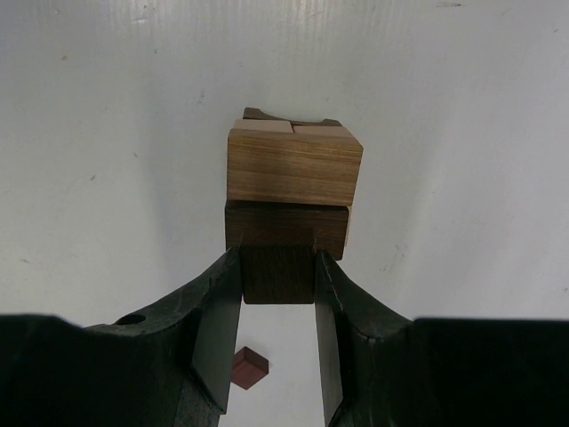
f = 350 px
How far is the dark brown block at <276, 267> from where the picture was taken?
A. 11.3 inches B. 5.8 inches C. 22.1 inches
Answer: B
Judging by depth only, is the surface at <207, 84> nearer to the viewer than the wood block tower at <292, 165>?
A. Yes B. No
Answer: B
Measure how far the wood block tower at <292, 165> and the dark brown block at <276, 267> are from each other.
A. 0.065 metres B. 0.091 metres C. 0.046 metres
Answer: C
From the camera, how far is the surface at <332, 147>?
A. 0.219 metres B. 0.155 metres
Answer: B
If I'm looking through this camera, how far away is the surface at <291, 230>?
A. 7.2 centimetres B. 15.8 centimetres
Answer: B
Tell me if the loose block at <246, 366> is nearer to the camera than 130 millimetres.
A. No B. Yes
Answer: A
